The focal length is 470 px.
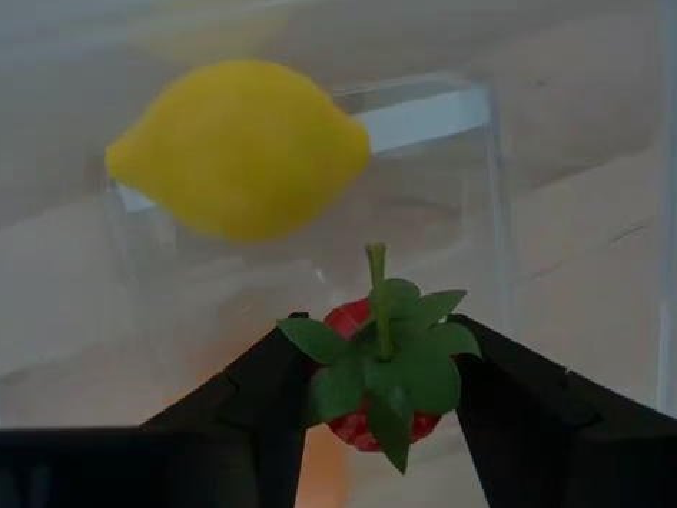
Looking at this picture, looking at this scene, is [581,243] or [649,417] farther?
[581,243]

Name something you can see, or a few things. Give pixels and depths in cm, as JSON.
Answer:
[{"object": "red strawberry", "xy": [380, 384], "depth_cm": 8.3}]

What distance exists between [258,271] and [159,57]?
0.070m

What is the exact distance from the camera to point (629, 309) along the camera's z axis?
6.68 inches

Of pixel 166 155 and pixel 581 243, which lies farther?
pixel 581 243

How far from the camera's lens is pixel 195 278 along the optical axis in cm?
15.3

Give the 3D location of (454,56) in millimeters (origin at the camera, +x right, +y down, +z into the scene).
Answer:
(34, -58, 138)

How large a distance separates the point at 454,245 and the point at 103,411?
0.138 m

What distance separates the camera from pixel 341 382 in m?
0.085

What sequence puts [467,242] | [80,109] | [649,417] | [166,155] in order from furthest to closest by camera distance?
[467,242], [80,109], [166,155], [649,417]

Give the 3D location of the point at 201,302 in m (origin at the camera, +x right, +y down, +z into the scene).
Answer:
(-0.046, 0.016, 0.155)

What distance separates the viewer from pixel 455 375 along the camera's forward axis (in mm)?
84

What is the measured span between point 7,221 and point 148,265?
0.044 meters

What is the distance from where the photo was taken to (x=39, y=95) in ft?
0.434

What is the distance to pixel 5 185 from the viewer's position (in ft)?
0.457

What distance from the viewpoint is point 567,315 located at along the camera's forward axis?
168mm

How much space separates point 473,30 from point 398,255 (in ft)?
0.234

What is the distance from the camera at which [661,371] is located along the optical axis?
180 millimetres
